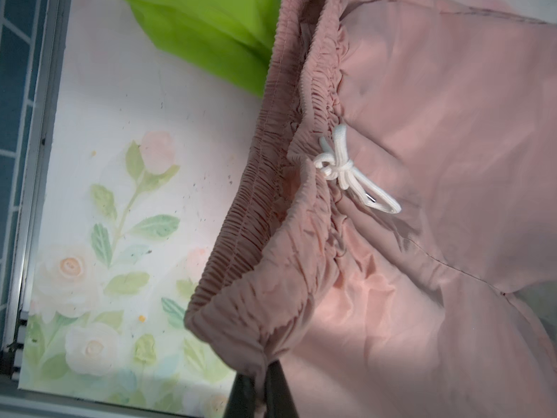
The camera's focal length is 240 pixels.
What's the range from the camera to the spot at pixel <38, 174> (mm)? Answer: 277 mm
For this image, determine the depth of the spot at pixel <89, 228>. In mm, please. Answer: 257 mm
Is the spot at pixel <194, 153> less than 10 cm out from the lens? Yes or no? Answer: no
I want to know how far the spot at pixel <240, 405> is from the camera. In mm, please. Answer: 64 mm
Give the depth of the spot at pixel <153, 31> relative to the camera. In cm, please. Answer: 25 cm
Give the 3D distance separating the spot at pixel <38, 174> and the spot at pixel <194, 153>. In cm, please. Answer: 20 cm
